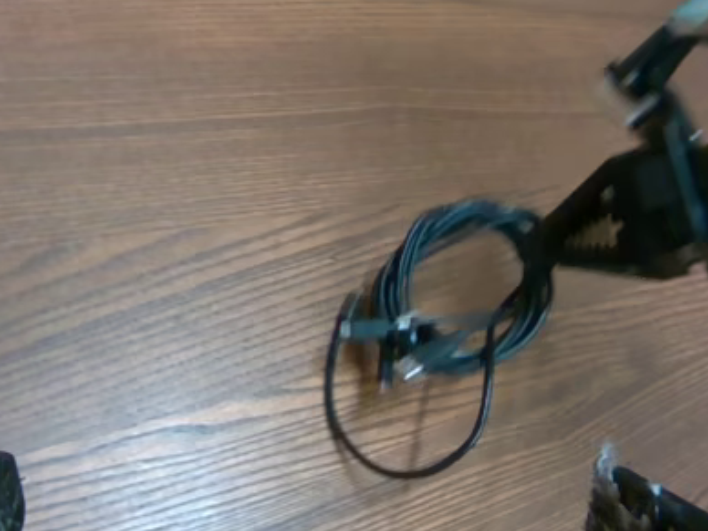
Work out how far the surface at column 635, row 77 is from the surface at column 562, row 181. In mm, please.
I get 252 mm.
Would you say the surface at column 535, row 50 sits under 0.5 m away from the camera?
No.
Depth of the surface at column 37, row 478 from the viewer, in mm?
Approximately 283 mm.
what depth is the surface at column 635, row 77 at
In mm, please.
It's 348 mm away.
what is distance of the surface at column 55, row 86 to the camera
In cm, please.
Roughly 40.4 cm.
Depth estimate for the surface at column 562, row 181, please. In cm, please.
Around 59.5 cm.
